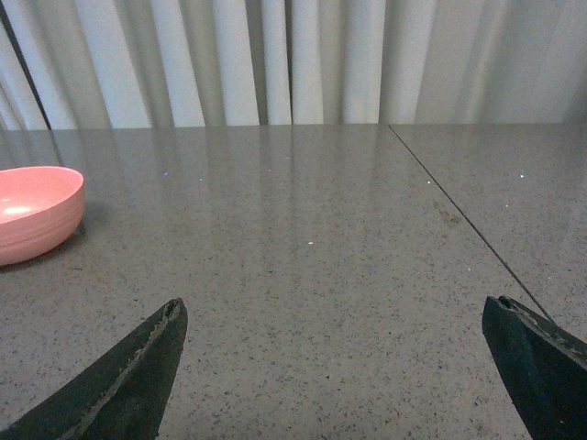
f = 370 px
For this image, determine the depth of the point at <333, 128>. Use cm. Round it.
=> ~69 centimeters
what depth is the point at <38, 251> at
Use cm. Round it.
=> ~31 centimeters
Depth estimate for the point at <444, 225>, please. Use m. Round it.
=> ~0.38 meters
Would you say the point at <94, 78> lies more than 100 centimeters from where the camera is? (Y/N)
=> N
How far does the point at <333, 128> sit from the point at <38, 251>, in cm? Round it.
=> ~52 centimeters
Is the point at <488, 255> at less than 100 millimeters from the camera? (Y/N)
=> N
